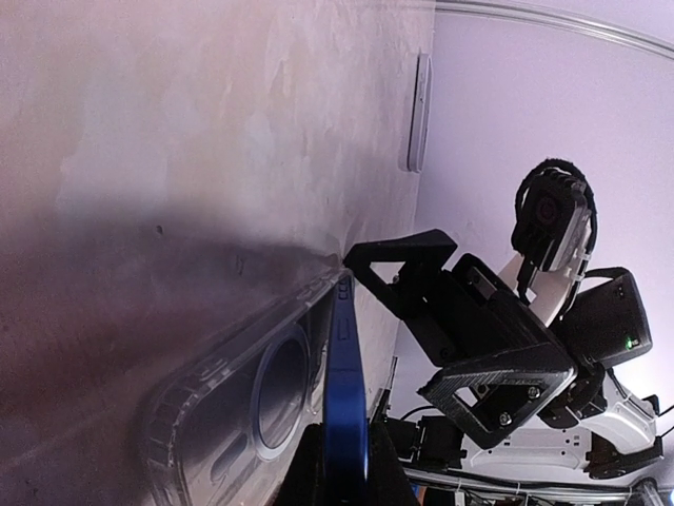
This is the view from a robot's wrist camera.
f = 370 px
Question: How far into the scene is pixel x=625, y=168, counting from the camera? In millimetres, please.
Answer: Around 556 mm

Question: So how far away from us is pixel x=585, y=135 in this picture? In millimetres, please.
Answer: Around 576 mm

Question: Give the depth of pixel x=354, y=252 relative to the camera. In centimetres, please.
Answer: Around 20.9 cm

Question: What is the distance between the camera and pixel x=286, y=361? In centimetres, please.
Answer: Around 14.2 cm

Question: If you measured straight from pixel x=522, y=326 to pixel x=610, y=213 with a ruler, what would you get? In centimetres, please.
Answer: Around 58.0 cm

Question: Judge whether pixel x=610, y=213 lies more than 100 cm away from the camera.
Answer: No

